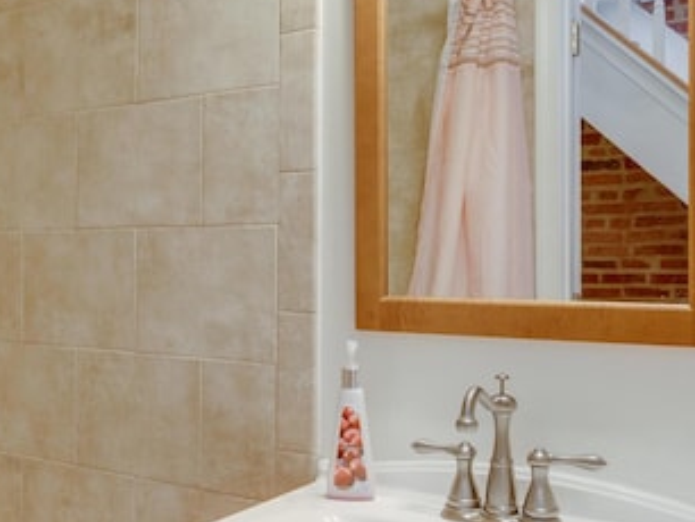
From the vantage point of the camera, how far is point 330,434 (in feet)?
4.83

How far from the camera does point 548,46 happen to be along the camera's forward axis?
1.32m

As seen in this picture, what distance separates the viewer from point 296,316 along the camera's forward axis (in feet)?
4.89

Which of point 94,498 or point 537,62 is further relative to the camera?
point 94,498

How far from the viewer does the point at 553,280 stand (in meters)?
1.30

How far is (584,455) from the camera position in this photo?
1.29 metres

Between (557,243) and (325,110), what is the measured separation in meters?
0.43

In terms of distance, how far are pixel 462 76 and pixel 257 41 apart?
368 millimetres

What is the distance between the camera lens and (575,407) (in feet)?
4.24

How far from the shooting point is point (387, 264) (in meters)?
1.42

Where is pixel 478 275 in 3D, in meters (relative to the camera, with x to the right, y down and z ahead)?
(0.19, 0.02, 1.35)

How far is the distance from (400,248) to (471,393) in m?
0.27

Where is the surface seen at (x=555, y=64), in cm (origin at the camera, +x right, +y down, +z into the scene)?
(29, -28, 132)

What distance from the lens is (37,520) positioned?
1.79m

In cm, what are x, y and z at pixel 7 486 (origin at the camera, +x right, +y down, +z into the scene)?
(-73, 49, 184)

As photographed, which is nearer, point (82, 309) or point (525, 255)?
point (525, 255)

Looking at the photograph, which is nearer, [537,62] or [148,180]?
[537,62]

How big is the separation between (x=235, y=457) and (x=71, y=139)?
72 centimetres

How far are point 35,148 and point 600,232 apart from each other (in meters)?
1.14

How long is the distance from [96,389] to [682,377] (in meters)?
1.05

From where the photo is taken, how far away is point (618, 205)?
127 centimetres
